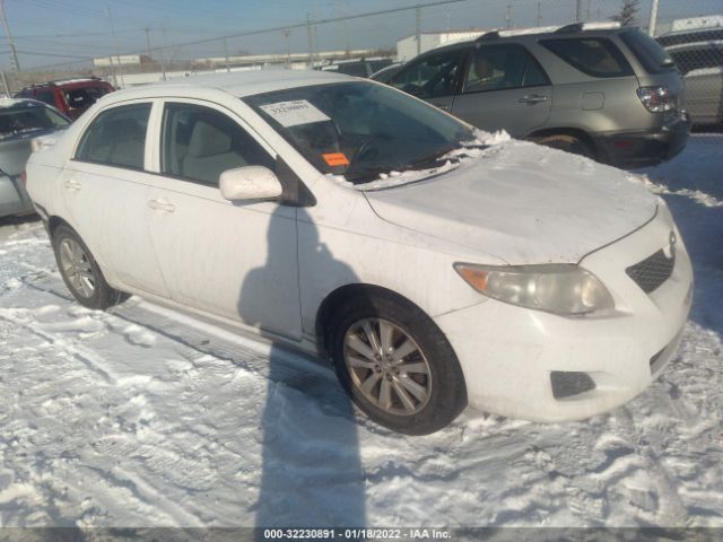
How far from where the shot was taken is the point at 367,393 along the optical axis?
2734 millimetres

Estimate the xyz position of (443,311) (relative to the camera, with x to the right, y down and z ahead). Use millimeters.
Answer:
(346, 169, 2293)

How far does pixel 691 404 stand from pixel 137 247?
132 inches

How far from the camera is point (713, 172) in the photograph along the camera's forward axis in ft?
21.4

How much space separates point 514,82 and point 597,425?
4168 millimetres

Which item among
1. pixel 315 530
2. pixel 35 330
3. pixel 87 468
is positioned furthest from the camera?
pixel 35 330

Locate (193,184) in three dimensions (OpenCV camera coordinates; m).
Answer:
(-0.99, -0.51, 3.20)

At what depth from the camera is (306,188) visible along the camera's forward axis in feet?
8.91

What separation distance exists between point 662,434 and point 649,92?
3778mm

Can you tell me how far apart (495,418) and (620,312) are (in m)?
0.85

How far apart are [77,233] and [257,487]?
2685 millimetres

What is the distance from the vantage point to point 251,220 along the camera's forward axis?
2.90 m

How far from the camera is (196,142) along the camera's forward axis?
10.8ft

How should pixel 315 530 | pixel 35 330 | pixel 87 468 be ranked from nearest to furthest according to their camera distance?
pixel 315 530 → pixel 87 468 → pixel 35 330

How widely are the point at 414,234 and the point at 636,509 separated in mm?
1421

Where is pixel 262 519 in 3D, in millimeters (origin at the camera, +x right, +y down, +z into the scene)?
(-412, 1038, 2264)

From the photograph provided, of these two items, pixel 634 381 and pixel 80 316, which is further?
pixel 80 316

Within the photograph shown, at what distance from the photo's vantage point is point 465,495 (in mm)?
2291

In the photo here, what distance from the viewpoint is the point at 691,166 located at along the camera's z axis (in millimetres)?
6785

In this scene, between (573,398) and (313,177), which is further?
(313,177)

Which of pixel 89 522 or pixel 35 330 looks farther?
pixel 35 330

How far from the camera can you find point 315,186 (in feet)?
8.83

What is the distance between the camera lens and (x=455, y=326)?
2.28 m
